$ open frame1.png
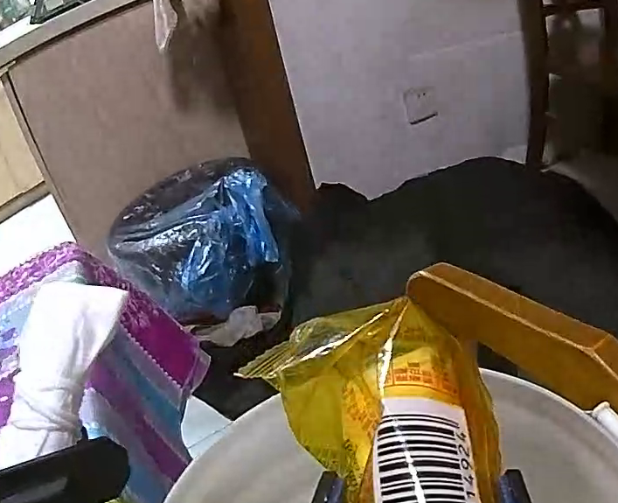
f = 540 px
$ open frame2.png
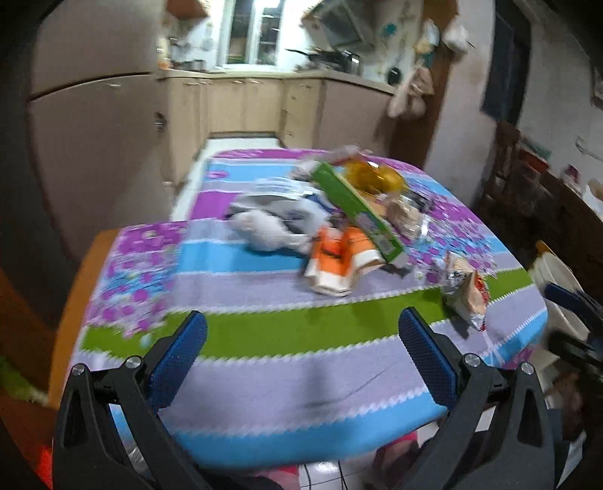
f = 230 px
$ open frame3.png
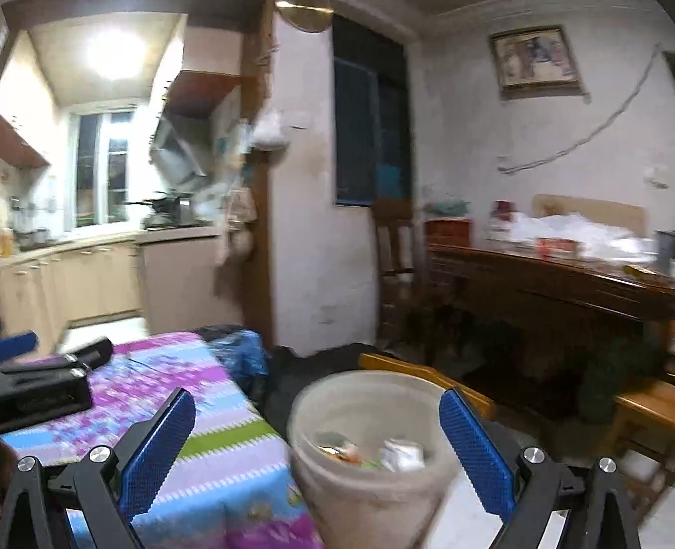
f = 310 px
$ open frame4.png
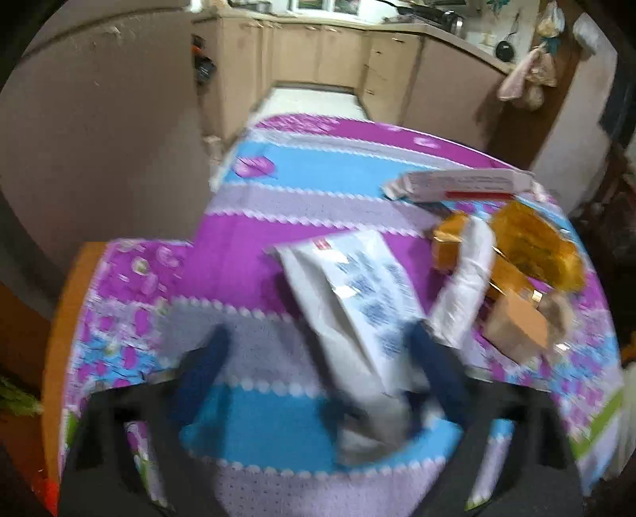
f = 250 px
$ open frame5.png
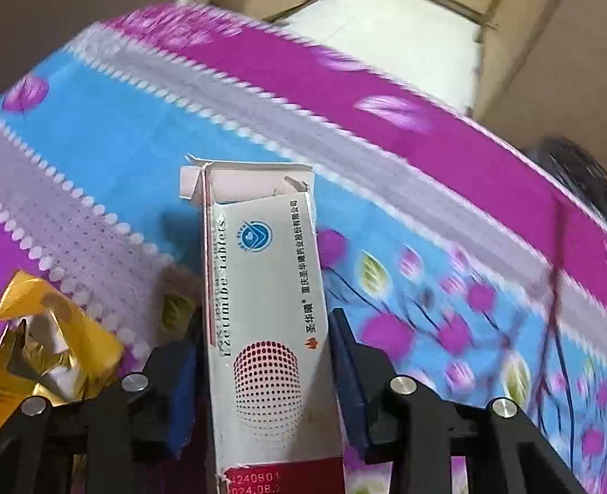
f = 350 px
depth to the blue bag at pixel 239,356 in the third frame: 44.6 inches
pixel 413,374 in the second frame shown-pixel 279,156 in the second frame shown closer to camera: pixel 413,374 in the second frame shown
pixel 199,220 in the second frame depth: 11.0 inches
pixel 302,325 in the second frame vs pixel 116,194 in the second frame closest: pixel 302,325 in the second frame
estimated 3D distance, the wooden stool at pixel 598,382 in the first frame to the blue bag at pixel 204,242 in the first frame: 33.7 inches
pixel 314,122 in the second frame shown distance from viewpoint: 46.9 inches
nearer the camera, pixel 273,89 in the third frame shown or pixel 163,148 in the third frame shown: pixel 273,89 in the third frame shown
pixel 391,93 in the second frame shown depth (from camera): 42.3 inches
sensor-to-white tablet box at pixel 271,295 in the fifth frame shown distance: 4.4 inches
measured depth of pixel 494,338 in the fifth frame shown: 5.9 inches
